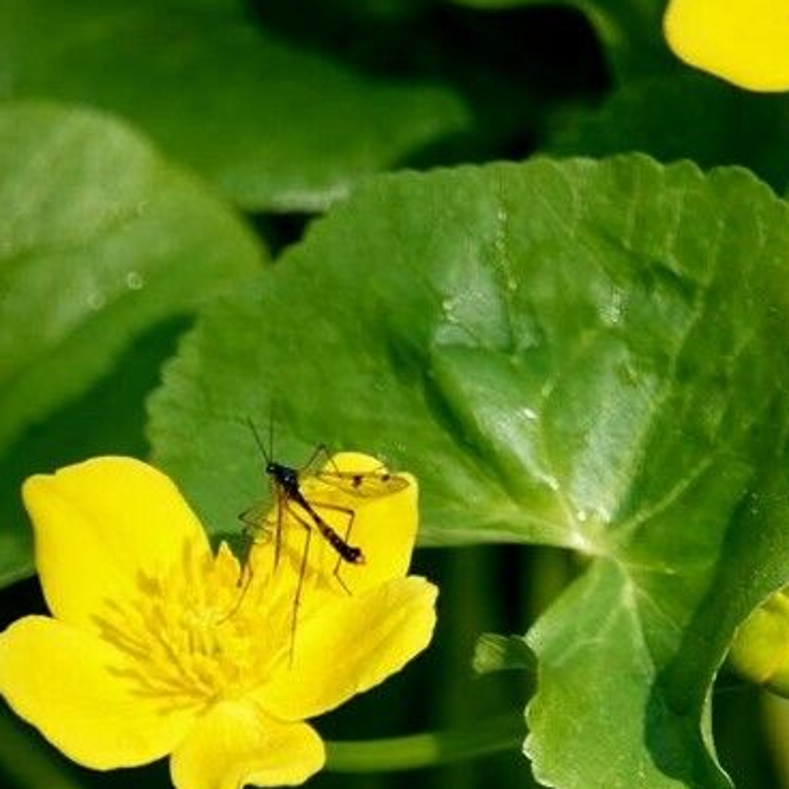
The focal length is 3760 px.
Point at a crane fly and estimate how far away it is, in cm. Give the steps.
Position in the image: (301, 517)
Opposite edges: (271, 425), (292, 659)
Size in pixels = sqrt((292 - 271)^2 + (659 - 425)^2) = 235 px
Real size ≈ 1.9 cm
Distance = focal length * real size / size in pixels = 3760 * 1.9 / 235 = 30.4 cm
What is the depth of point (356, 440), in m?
0.325
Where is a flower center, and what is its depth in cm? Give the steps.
Position in the image: (200, 629)
Opposite edges: (106, 639), (296, 616)
Size in pixels = sqrt((296 - 106)^2 + (639 - 616)^2) = 191 px
Real size ≈ 1.6 cm
Distance = focal length * real size / size in pixels = 3760 * 1.6 / 191 = 31.5 cm
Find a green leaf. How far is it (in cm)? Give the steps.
Position in the image: (552, 421)
Opposite edges: (320, 221), (764, 594)
Size in pixels = sqrt((764 - 320)^2 + (594 - 221)^2) = 580 px
Real size ≈ 5.0 cm
Distance = focal length * real size / size in pixels = 3760 * 5.0 / 580 = 32.4 cm
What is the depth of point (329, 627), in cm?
30.8
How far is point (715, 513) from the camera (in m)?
0.316
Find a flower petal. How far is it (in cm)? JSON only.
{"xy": [80, 695], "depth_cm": 30.8}
